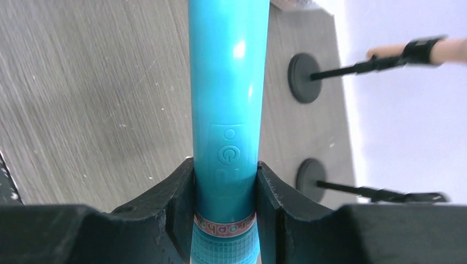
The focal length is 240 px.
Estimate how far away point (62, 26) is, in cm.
25.5
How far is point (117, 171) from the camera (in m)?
0.293
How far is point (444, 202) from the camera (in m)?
0.364
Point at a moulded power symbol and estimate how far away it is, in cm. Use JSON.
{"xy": [229, 152], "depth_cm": 10.9}
